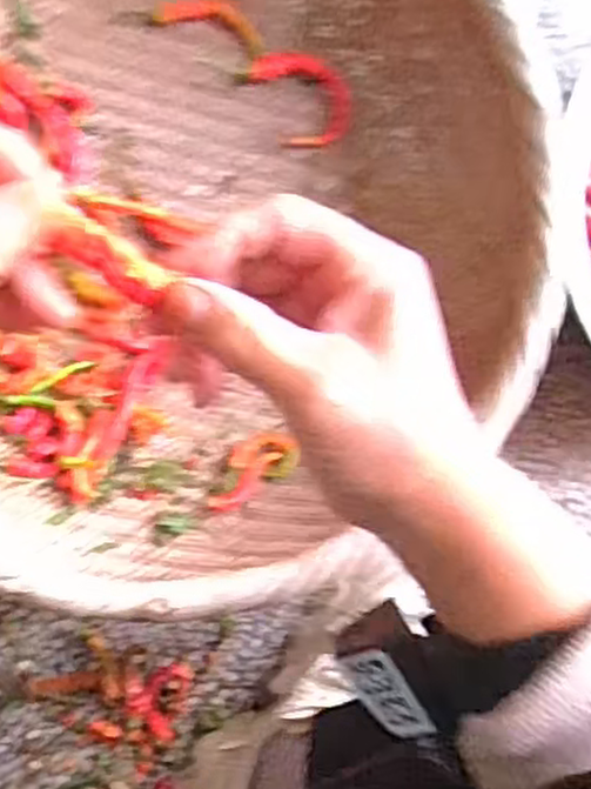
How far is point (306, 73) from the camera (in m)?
0.646
